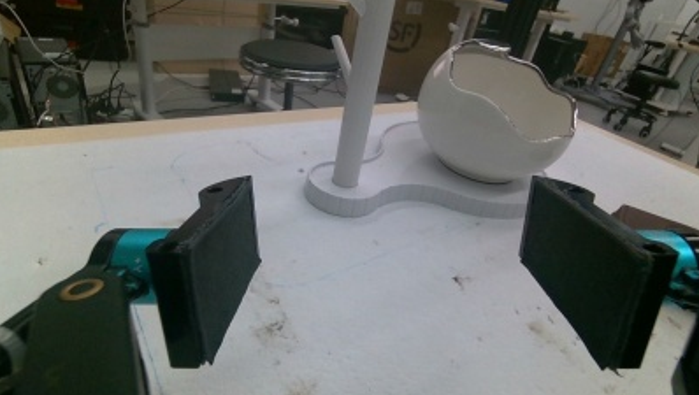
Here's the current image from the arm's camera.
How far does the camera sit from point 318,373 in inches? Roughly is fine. ~7 inches
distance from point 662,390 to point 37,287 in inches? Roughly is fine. ~13 inches
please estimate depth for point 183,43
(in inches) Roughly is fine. ~79 inches
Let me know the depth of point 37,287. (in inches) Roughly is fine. ~7 inches
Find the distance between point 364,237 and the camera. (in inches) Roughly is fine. ~10 inches
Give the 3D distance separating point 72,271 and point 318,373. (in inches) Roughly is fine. ~5 inches
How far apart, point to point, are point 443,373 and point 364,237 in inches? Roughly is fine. ~4 inches
